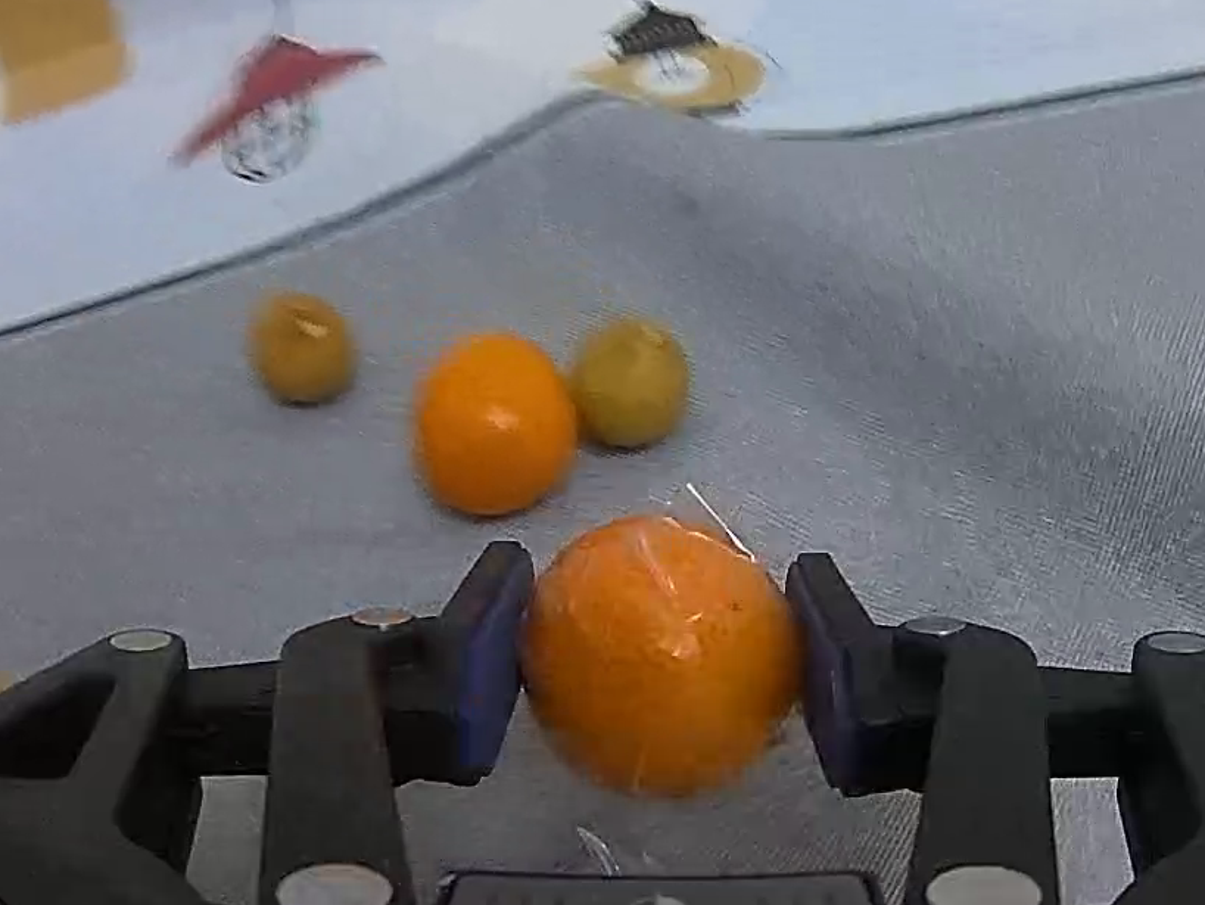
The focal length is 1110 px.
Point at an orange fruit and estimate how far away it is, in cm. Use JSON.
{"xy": [659, 640], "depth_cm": 11.3}
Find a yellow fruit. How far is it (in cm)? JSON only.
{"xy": [626, 367], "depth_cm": 22.7}
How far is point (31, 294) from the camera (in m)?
0.310
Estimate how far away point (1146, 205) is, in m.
0.266
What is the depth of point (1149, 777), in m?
0.077
